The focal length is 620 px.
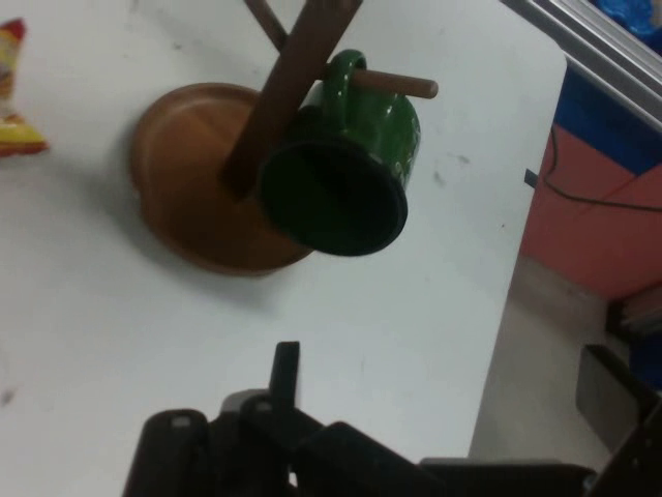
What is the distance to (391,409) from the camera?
1.381 ft

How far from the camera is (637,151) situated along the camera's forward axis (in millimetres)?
1025

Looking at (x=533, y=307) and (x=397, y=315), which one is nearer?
(x=397, y=315)

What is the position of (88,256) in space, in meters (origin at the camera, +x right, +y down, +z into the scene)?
(-0.147, 0.005, 0.380)

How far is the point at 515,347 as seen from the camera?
3.998 feet

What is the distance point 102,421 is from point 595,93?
0.86 m

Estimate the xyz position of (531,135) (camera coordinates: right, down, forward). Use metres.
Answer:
(0.193, -0.109, 0.609)

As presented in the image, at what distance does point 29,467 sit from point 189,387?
0.298 feet

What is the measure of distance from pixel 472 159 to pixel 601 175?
0.63m

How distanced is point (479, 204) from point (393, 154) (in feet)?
0.72

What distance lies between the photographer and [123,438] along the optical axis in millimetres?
344

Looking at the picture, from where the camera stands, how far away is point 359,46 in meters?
0.56

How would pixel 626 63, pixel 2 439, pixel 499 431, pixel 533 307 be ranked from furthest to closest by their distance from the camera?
pixel 533 307 → pixel 499 431 → pixel 626 63 → pixel 2 439

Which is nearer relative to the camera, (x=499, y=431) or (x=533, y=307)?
(x=499, y=431)

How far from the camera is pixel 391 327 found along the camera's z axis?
17.68 inches

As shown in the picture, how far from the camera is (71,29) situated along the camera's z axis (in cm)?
44.4

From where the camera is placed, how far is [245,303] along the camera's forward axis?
0.41 m
